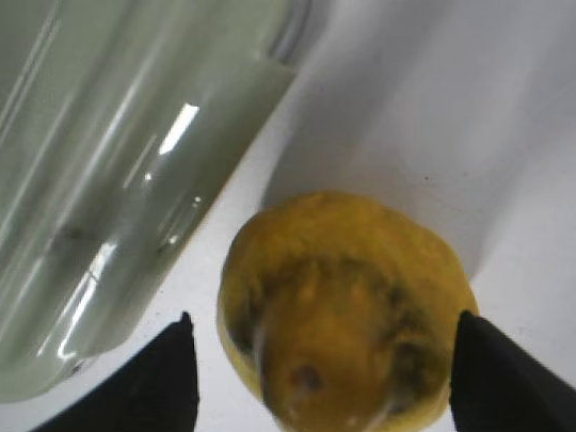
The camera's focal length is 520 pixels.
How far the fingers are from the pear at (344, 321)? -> About 13 millimeters
